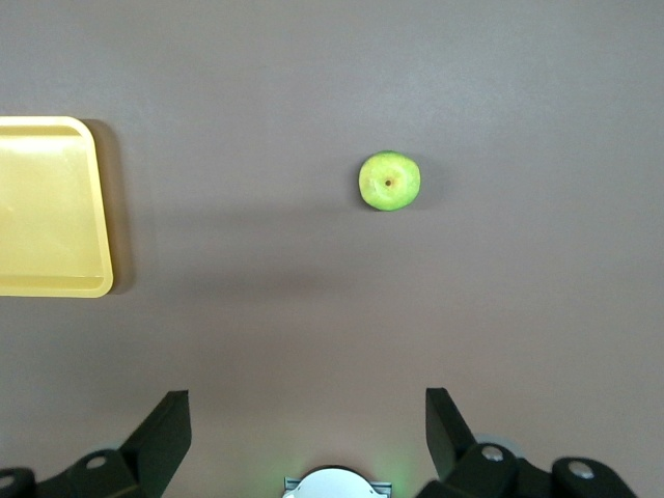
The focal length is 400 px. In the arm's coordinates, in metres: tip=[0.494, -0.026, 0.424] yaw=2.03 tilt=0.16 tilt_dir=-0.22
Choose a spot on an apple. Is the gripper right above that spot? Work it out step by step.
Apple: pixel (389, 180)
Spot straight below the gripper: (353, 222)
Error right in the picture ≈ 0.047 m
Error up in the picture ≈ 0.064 m
Picture right, in the arm's axes = (cos(yaw), sin(yaw)) = (cos(2.03), sin(2.03)) = (-0.443, 0.896)
Picture up, in the arm's axes = (-sin(yaw), cos(yaw)) = (-0.896, -0.443)
Move = error right × picture right + error up × picture up = 0.047 × (-0.443, 0.896) + 0.064 × (-0.896, -0.443) = (-0.078, 0.014) m
Goal = tip + move = (0.494, -0.026) + (-0.078, 0.014) = (0.416, -0.012) m
Length of the move = √((-0.078)² + 0.014²) = 0.079 m
Lined up (within 0.02 m)? 0.079 ≥ 0.02, so no
